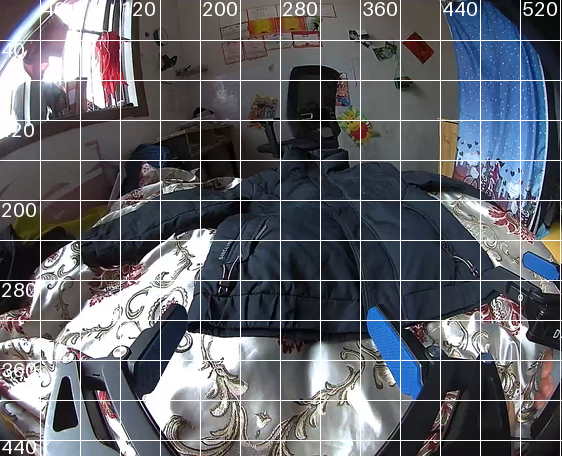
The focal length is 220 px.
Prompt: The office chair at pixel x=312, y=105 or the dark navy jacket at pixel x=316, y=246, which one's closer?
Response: the dark navy jacket

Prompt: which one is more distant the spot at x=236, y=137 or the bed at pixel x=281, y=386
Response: the spot at x=236, y=137

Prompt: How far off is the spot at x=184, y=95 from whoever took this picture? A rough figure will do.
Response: 160 centimeters

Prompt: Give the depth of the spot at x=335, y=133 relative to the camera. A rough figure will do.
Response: 127 centimeters

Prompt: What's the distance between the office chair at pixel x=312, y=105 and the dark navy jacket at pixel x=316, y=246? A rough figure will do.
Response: 122 centimeters

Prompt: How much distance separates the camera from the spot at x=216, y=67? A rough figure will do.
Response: 156 centimeters

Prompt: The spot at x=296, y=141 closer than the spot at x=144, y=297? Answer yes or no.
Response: no

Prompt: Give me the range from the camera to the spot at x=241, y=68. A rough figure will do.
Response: 158 centimeters

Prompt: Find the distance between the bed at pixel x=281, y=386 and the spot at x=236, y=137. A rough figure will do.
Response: 224 centimeters

